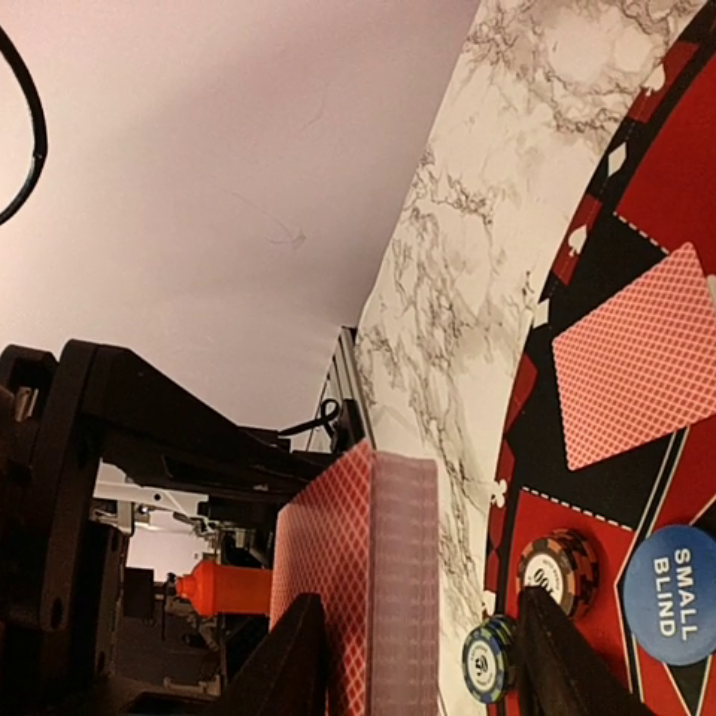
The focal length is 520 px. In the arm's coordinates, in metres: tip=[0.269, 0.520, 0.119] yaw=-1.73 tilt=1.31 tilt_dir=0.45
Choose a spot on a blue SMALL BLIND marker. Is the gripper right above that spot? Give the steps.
Blue SMALL BLIND marker: pixel (679, 589)
Spot straight below the gripper: (423, 614)
Gap right in the picture ≈ -0.015 m, after correcting for the viewing angle (in raw pixels, the point is right of the landing spot)
Gap up in the picture ≈ -0.002 m
Picture right, in the arm's axes = (cos(yaw), sin(yaw)) = (cos(-1.73), sin(-1.73)) = (-0.159, -0.987)
Picture up, in the arm's axes = (-sin(yaw), cos(yaw)) = (0.987, -0.159)
Move = gap right · picture right + gap up · picture up = -0.015 · (-0.159, -0.987) + (-0.002) · (0.987, -0.159) = (0.000, 0.015) m
Target = tip + move = (0.269, 0.520) + (0.000, 0.015) = (0.269, 0.535) m
Distance to move = √(0.000² + 0.015²) = 0.015 m
Lined up (within 0.02 m)? 0.015 < 0.02, so yes
